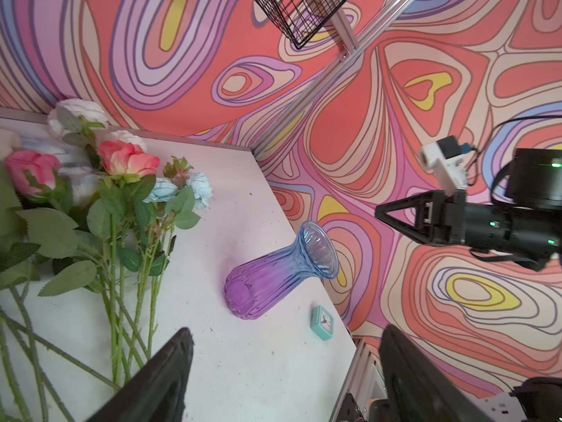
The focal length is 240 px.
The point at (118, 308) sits 34.2 cm from the camera.
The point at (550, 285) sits 53.4 cm from the camera.
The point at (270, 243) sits 67.9 cm from the camera.
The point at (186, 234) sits 48.8 cm from the camera.
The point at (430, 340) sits 68.0 cm from the camera.
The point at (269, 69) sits 62.4 cm from the camera.
